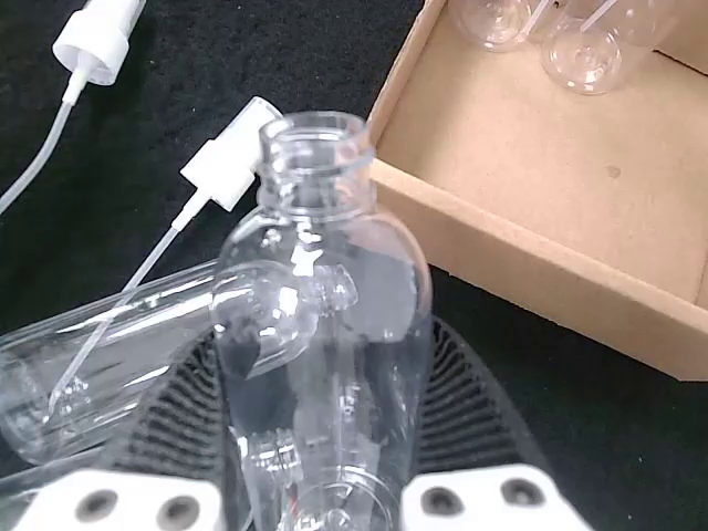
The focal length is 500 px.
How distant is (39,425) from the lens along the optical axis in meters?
0.165

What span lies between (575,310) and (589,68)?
4.77 inches

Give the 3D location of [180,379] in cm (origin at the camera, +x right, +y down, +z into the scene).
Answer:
(-3.4, 2.4, 10.2)

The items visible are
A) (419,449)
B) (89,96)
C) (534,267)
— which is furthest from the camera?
(89,96)

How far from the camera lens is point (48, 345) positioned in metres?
0.176

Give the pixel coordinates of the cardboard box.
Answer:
[531,188]

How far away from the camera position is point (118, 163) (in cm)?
19.4

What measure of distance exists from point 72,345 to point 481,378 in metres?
0.143

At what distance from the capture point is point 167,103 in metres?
0.201

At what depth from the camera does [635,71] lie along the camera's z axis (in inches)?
9.06

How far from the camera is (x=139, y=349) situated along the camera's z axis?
17.7 centimetres

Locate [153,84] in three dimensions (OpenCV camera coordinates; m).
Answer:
(-0.078, -0.070, 0.202)

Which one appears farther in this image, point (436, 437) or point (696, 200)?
point (696, 200)

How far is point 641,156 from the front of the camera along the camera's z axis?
0.219 meters

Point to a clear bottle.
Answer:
(322,321)

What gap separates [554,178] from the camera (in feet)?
0.696

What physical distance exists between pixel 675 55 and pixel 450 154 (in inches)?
4.72

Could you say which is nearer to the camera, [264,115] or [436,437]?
[436,437]

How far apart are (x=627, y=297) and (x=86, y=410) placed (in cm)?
16.9
